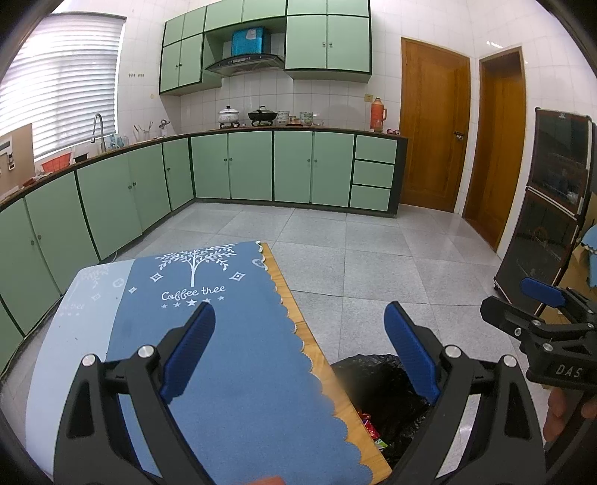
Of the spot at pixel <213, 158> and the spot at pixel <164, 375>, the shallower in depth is the spot at pixel <164, 375>.
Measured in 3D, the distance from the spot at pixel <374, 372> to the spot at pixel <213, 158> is 90.0 inches.
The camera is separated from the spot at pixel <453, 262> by 56.2 inches.
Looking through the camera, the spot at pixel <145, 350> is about 2.6 inches away.
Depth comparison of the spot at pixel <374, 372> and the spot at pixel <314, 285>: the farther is the spot at pixel <314, 285>.
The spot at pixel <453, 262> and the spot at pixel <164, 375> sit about 71.4 inches from each other.
